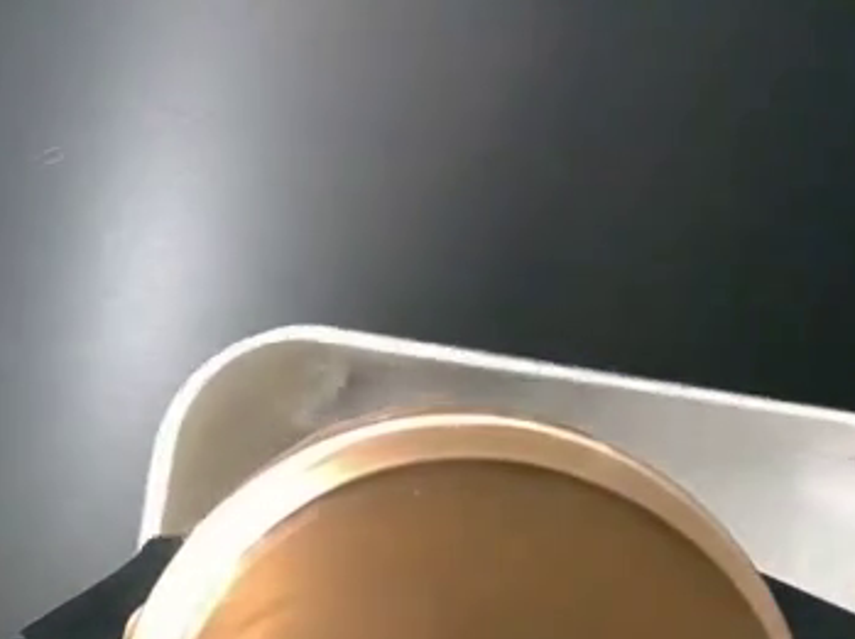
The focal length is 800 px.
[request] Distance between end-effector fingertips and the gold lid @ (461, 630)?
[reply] 4.0 cm in a straight line.
